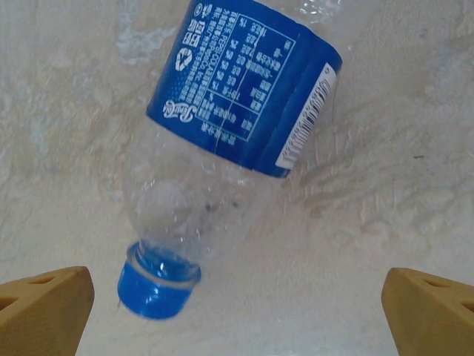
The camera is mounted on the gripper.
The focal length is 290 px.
- What translation, in mm, carries the fingertip point onto the blue-labelled bottle? Express it along the camera axes: x right, y down, z forward.
= [4, -62, -15]
